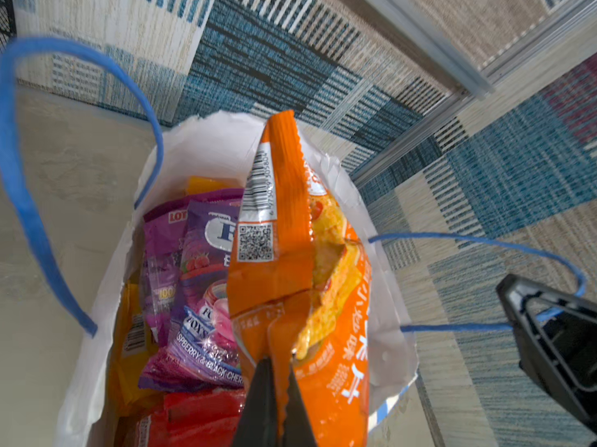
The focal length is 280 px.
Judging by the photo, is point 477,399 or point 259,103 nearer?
point 259,103

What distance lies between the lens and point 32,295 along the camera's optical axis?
0.30 meters

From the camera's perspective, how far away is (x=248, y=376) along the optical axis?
94 mm

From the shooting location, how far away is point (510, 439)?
1.849 feet

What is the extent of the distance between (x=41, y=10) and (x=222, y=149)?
35.4 cm

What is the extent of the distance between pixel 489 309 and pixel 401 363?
486 millimetres

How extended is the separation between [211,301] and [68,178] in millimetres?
338

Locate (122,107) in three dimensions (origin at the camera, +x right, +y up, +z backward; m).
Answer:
(-0.337, 0.208, -0.492)

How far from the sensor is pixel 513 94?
607 mm

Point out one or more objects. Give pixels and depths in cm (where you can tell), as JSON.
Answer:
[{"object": "yellow packet", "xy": [127, 379]}, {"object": "purple packet", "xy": [160, 255], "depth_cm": 24.4}, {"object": "orange chips packet", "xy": [291, 251], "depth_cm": 9.8}, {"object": "red packet", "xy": [193, 426], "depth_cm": 19.2}]

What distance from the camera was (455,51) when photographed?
1.654ft

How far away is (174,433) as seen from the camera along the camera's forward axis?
0.19 metres

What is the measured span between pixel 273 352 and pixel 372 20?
1.820 feet

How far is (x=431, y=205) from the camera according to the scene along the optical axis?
72.1 centimetres

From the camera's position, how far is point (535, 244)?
22.06 inches

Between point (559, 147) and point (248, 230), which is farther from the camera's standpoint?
point (559, 147)

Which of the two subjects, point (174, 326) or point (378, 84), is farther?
point (378, 84)

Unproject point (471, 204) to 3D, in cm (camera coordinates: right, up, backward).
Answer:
(38.1, 4.2, -65.0)
